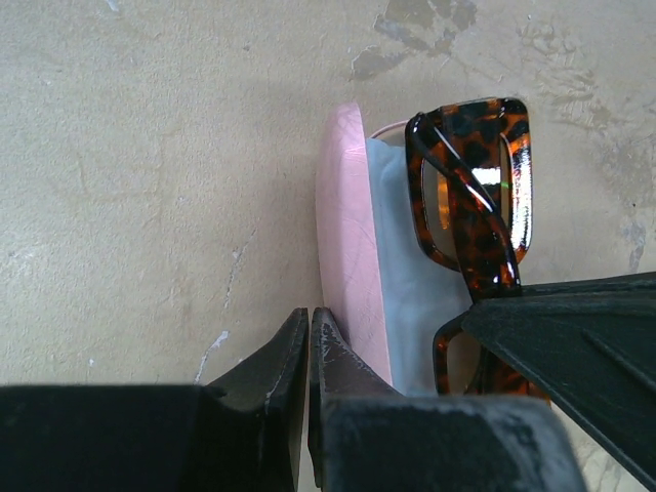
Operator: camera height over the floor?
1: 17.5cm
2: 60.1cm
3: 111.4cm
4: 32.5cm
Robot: 1
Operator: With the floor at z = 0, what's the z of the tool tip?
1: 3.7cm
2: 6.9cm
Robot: 1
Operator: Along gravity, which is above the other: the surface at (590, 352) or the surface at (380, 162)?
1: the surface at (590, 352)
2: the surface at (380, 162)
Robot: 1
